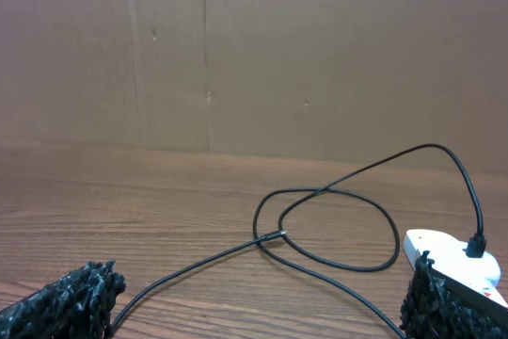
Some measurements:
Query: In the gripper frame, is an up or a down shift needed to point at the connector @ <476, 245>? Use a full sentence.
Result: In the gripper's own frame, the vertical direction toward the connector @ <476, 245> is down.
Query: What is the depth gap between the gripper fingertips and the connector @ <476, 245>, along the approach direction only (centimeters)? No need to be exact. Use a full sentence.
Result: The axial distance from the jaws to the connector @ <476, 245> is 16 cm.
